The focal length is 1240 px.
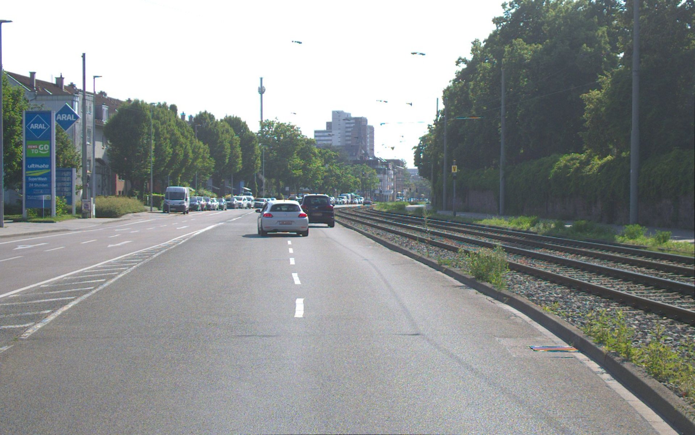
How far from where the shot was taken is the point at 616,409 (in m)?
8.90

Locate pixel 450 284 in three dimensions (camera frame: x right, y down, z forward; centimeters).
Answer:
(178, 120, 2099)

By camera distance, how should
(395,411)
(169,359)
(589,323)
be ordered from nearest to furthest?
(395,411), (169,359), (589,323)

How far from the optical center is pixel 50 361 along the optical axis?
36.8 feet

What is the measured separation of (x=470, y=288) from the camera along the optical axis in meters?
20.3

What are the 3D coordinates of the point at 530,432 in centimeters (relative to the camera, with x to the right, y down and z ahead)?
(122, 143, 813)

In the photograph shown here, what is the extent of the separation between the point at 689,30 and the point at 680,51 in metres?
1.26

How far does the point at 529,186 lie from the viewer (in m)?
79.9

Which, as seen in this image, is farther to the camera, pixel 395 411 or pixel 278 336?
pixel 278 336

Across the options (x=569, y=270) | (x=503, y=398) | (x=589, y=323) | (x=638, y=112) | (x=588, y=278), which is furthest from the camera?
(x=638, y=112)

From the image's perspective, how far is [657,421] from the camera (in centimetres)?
852

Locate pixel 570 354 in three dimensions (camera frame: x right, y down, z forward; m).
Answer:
(2.19, 1.37, 12.07)

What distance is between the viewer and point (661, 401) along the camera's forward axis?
9146 millimetres

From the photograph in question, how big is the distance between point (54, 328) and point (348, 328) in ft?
11.0

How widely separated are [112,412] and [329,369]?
8.80 feet

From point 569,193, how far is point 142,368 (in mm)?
59575

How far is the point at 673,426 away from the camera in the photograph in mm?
8277

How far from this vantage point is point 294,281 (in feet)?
70.8

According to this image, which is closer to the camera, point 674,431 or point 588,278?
point 674,431

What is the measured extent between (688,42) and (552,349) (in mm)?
47316

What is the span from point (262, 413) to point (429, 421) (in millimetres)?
1176

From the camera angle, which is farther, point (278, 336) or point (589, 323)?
point (589, 323)

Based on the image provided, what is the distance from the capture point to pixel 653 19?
58922 mm
